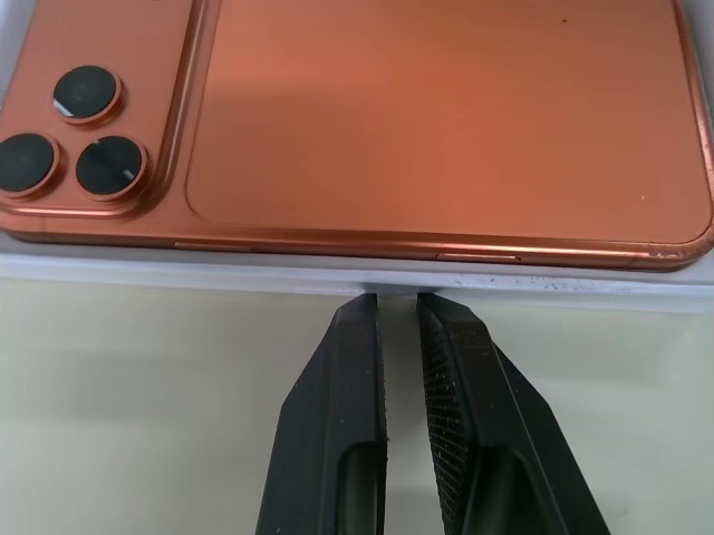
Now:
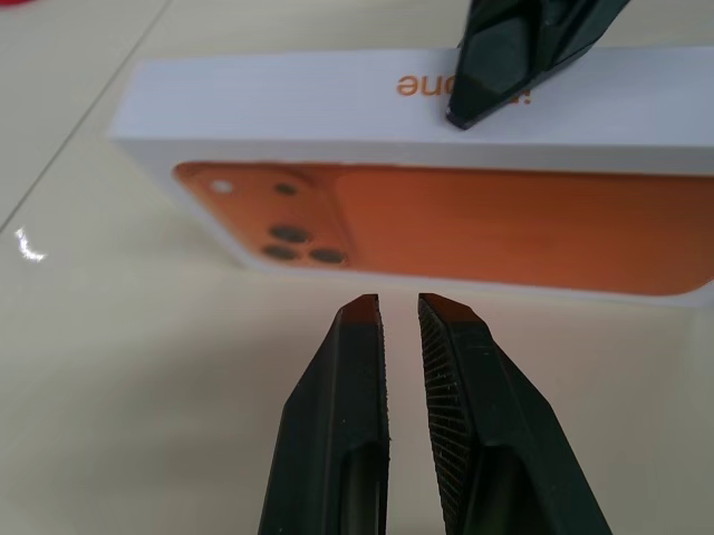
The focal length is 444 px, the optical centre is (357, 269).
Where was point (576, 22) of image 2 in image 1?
moved
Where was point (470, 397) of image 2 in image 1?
on the gripper
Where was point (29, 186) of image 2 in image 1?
out of view
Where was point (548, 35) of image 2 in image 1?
moved
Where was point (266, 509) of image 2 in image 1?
on the gripper
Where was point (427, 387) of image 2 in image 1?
on the gripper
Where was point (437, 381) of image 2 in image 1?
on the gripper
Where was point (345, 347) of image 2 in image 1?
on the gripper
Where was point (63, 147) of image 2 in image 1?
out of view
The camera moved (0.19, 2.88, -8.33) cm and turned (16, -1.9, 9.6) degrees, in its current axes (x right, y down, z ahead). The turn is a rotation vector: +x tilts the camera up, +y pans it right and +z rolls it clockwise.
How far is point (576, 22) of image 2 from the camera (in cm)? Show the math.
Match in image 1: it moved, so can't triangulate
Depth: about 9.0 cm
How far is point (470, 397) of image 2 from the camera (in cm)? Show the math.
Match in image 1: it moves with the camera, so can't triangulate
Depth: about 6.3 cm
